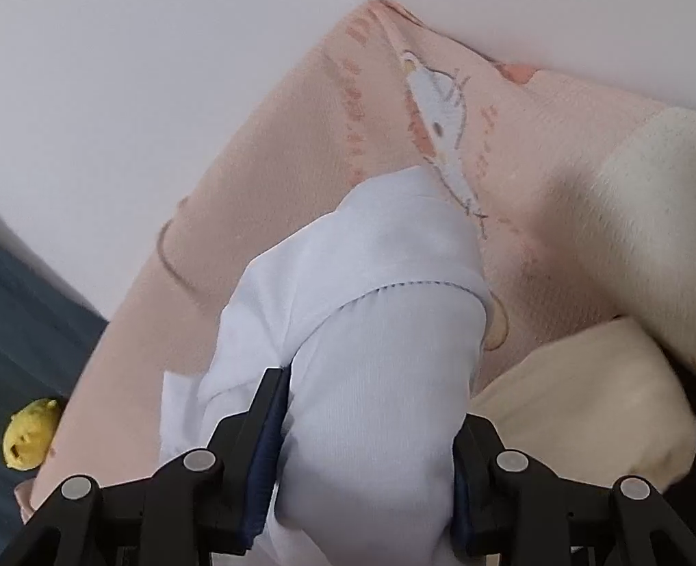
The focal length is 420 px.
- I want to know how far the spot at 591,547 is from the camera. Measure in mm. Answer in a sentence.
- Relative to the camera, the spot at 591,547 sits at a depth of 67 millimetres.
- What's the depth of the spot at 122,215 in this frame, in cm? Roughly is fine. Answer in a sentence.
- In camera coordinates, the spot at 122,215 has a depth of 54 centimetres.
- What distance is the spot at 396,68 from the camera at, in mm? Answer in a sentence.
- Relative to the camera, the spot at 396,68 sits at a depth of 412 millimetres.
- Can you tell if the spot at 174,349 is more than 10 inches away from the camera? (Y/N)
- Y
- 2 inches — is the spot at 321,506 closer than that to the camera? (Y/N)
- N
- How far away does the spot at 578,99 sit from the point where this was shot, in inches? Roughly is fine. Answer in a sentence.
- The spot at 578,99 appears at a camera distance of 10 inches.
